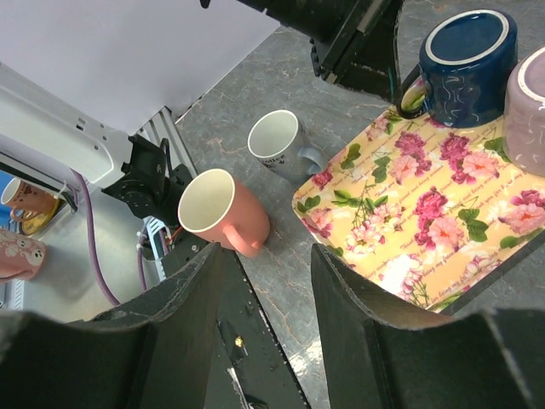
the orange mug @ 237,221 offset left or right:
1.4 inches to the left
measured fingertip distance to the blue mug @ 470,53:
11.5 inches
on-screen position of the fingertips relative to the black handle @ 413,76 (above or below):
below
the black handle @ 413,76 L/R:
right
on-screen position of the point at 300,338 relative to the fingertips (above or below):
below
